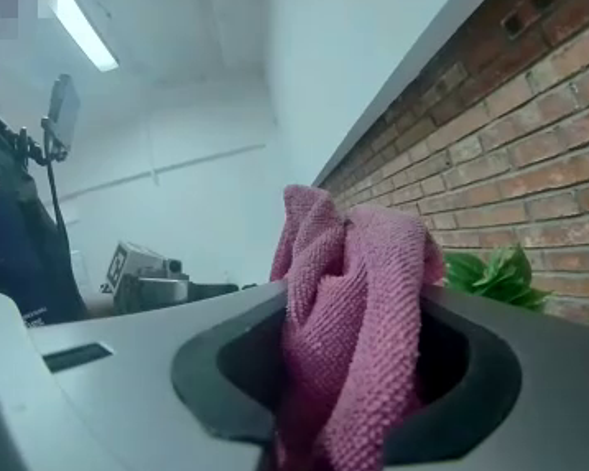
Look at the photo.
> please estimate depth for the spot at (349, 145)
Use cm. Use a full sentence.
The distance from the camera to the spot at (349, 145) is 105.5 centimetres.
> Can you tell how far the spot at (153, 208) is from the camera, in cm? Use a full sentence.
The z-distance from the camera to the spot at (153, 208) is 270.8 centimetres.
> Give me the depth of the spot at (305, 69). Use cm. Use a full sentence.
The spot at (305, 69) lies at roughly 109.7 centimetres from the camera.
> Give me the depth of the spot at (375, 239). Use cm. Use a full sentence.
From the viewpoint of this photo, the spot at (375, 239) is 9.2 centimetres away.
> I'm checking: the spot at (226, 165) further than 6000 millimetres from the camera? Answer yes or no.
No
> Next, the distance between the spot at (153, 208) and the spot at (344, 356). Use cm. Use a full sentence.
A string stretched from the spot at (153, 208) to the spot at (344, 356) would measure 307.7 centimetres.
